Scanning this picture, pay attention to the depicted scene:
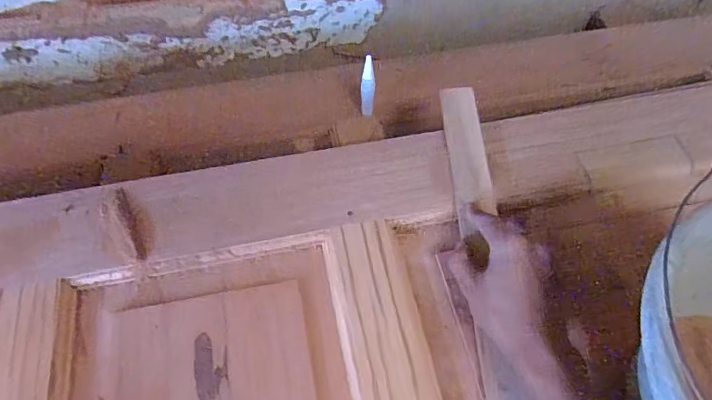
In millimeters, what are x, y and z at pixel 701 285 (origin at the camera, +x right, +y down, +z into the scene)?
(283, 70, 396)

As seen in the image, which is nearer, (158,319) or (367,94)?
(158,319)

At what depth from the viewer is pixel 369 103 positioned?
655 mm

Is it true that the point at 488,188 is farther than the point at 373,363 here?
Yes

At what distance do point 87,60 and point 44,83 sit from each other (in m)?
0.097

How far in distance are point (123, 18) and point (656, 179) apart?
0.796 meters

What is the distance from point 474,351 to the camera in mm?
414

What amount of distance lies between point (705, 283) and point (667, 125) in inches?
9.02

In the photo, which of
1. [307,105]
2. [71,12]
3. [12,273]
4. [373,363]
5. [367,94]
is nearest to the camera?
[373,363]

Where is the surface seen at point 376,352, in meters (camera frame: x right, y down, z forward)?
(0.018, 0.129, 0.412)

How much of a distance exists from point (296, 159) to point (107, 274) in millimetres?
211

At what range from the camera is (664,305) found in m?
0.273

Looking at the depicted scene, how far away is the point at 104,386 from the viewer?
408mm

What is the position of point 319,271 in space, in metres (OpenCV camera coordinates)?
(-0.034, 0.068, 0.459)

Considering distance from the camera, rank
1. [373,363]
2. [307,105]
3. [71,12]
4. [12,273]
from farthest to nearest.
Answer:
[307,105] > [71,12] > [12,273] > [373,363]

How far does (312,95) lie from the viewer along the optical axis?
0.981 m

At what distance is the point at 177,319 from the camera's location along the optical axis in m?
0.438

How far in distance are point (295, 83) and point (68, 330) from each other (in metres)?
0.648

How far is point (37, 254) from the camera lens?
459 millimetres

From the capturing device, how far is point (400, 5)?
85.6 cm

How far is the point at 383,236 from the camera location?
0.471 m

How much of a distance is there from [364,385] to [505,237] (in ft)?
0.554

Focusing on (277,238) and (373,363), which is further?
(277,238)
